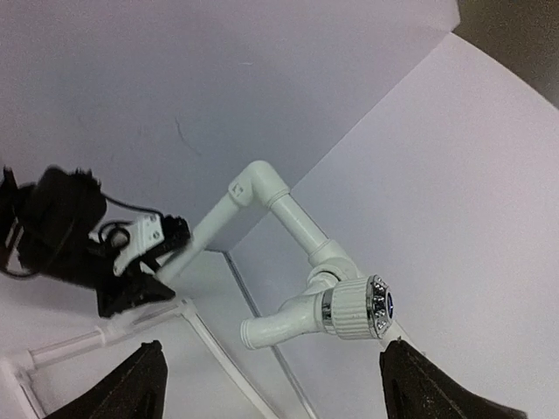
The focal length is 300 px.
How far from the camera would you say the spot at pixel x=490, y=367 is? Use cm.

44.8

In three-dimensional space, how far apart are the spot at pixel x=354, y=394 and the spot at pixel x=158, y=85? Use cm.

76.7

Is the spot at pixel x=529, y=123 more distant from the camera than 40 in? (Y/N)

N

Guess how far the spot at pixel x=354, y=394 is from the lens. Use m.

0.612

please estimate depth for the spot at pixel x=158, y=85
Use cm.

43.5

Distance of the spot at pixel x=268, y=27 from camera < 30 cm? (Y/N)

N

